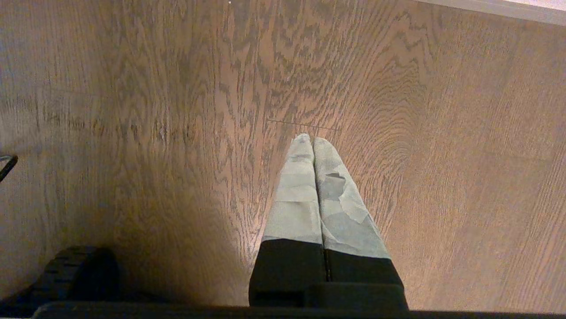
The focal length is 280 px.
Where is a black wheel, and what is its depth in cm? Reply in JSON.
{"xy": [79, 277], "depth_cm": 45.3}
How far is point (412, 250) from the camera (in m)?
0.580
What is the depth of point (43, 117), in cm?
48.9
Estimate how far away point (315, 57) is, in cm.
47.2
